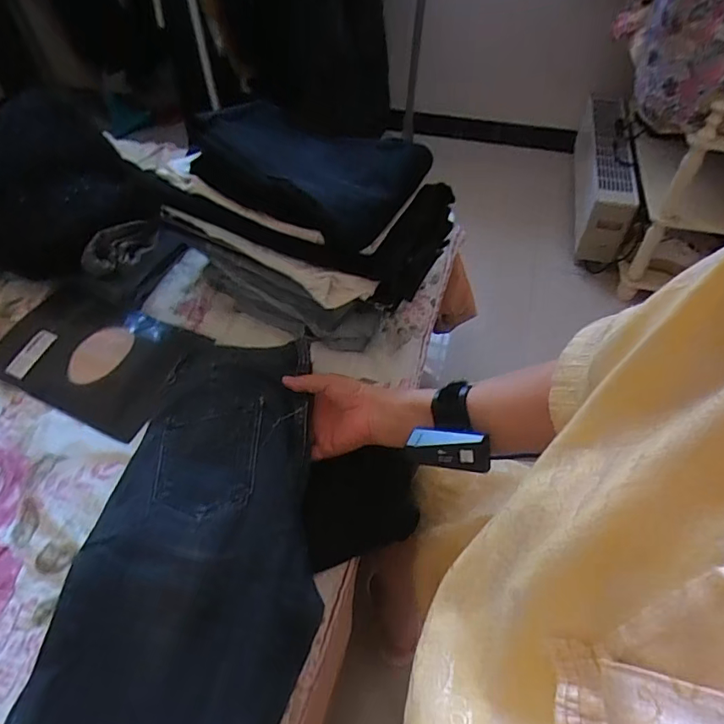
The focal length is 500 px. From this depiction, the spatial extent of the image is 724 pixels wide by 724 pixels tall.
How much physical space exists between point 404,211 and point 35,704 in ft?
1.95

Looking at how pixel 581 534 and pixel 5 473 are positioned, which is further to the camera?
pixel 5 473

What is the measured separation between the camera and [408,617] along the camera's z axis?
90.0 centimetres

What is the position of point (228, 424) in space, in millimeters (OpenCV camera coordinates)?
(-144, 67, 545)

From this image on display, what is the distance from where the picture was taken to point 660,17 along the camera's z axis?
1.11 m

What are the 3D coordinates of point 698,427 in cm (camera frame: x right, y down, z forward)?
(13.7, 2.7, 20.5)

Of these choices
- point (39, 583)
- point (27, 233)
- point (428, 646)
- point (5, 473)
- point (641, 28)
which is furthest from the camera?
point (641, 28)

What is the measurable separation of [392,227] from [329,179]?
105mm

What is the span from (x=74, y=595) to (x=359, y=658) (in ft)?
1.90

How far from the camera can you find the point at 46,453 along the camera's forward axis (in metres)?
0.56

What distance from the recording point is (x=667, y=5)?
42.97 inches

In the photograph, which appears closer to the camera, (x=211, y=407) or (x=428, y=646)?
(x=428, y=646)

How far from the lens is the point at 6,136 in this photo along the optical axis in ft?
2.47

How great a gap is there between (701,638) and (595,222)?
1486 mm

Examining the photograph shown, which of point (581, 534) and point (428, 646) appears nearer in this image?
point (581, 534)

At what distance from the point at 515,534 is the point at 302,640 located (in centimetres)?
25.4

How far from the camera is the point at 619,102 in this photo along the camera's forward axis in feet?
5.61

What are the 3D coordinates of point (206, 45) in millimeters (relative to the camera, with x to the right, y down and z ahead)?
(-482, -983, 1563)

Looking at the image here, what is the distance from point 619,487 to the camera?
0.22m

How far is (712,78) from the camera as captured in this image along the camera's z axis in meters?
1.09

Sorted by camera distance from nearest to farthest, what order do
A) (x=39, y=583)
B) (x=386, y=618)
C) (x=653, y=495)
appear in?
(x=653, y=495) → (x=39, y=583) → (x=386, y=618)

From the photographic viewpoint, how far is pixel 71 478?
1.800 feet

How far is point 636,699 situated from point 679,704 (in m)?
0.01
